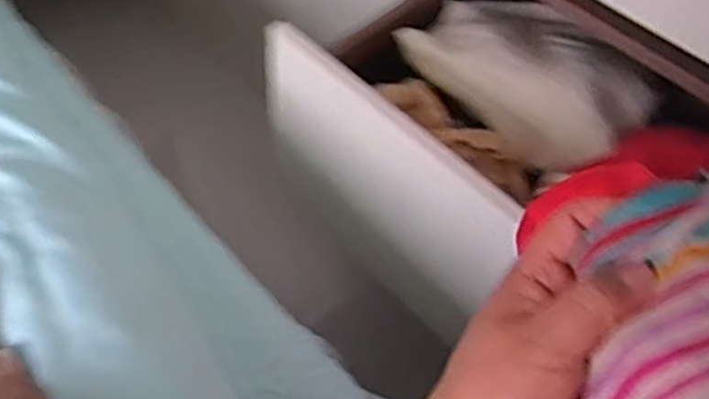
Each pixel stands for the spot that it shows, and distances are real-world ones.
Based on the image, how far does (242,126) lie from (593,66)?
921mm

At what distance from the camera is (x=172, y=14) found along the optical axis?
1545 millimetres

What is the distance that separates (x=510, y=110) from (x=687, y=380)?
2.103 feet

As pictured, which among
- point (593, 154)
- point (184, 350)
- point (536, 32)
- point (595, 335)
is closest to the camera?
point (595, 335)

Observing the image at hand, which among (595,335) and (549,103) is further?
(549,103)

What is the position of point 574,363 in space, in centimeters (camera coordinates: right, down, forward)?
(8.2, 6.2, 28.3)

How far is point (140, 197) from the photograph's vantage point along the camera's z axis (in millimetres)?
726

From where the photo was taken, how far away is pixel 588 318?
0.920 ft

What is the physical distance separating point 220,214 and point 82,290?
1.193 metres

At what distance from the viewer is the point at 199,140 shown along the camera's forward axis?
1.689 meters

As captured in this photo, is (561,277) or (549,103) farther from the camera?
(549,103)

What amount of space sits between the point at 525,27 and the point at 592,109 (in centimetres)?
17.0

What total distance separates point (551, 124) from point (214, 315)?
18.37 inches

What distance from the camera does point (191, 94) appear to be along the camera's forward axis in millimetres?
1636

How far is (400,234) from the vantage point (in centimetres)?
85.0

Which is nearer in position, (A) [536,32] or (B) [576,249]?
(B) [576,249]

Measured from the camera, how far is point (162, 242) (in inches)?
27.29

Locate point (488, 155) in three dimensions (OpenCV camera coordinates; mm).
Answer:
(148, -51, 827)

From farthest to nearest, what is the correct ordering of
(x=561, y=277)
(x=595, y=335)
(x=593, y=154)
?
(x=593, y=154) → (x=561, y=277) → (x=595, y=335)

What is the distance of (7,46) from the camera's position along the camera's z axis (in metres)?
0.825

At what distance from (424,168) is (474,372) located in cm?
45.0

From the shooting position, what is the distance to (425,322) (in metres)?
0.931

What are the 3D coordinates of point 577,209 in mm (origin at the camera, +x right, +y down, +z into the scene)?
(93, 4, 314)
